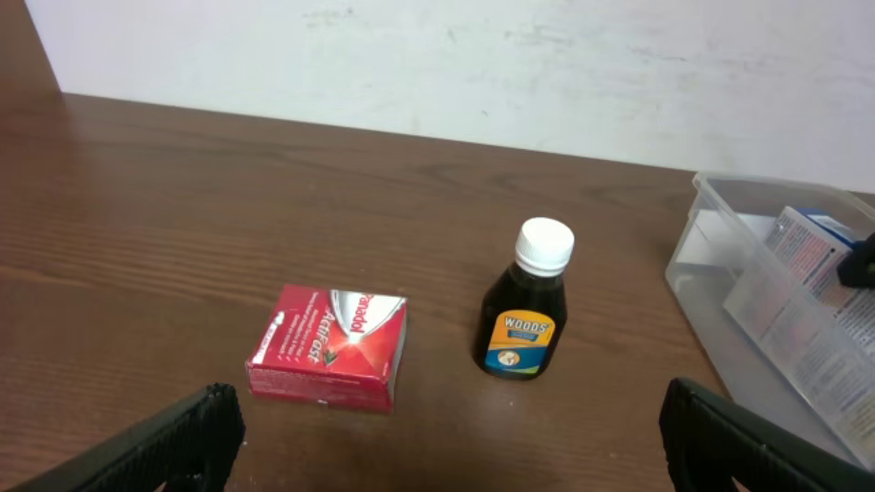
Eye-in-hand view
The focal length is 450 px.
- The container at (x=818, y=402), left or right of the fingertips, and how much in millimetres? Digits only. Positive means right.
= 205
- Need depth of the red box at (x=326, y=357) from the camera. I need it in millimetres. Digits only.
= 260
- How far in front of the end effector tip, along its axis, is the container at (x=818, y=402) in millimetres? Digits only.
= 107
- Are my finger tips less than 380 millimeters off from the bottle? Write 1 for yes and 0 for no.
= 1
- Sideways move to line up with the red box, please. I need it in millimetres. Digits only. Count right as positive.
= -67
